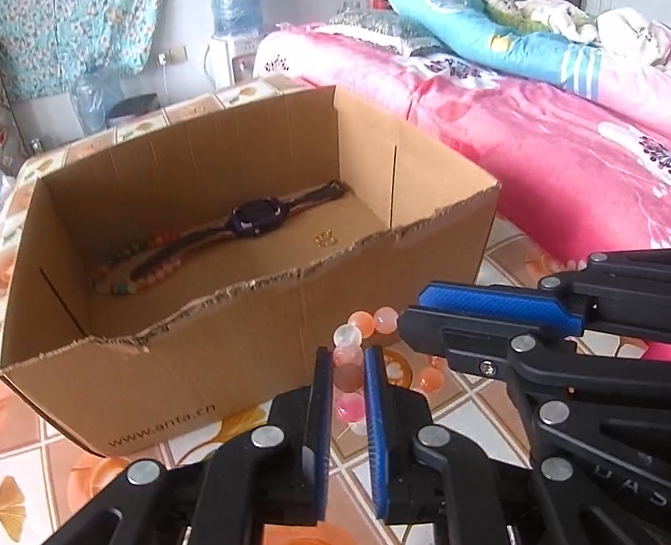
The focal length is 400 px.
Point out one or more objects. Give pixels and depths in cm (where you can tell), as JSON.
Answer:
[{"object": "cardboard box", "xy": [226, 387], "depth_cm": 22.1}, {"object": "dark purple watch", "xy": [256, 217], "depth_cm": 36.7}, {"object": "pink bed", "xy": [600, 154], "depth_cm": 40.9}, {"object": "coloured bead necklace", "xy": [123, 288]}]

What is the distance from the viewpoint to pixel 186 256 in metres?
0.353

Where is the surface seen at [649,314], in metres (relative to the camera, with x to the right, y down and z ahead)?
(0.102, 0.014, 0.099)

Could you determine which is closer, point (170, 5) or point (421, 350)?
point (421, 350)

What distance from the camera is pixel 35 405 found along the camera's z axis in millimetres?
156

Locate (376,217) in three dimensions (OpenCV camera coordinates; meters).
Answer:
(0.040, -0.054, 0.387)

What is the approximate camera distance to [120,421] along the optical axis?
0.641 ft

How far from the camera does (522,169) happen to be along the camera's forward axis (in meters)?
0.413

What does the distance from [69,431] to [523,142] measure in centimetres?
51.8

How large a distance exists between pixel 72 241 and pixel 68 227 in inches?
0.60

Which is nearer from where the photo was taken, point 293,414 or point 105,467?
point 293,414

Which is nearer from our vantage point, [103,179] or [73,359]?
[73,359]

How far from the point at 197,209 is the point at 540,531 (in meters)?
0.379

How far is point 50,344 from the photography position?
205 mm

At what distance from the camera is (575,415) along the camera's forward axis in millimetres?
71

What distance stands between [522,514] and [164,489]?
0.070 m

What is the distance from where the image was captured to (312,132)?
38.3cm

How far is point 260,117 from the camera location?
1.149 feet
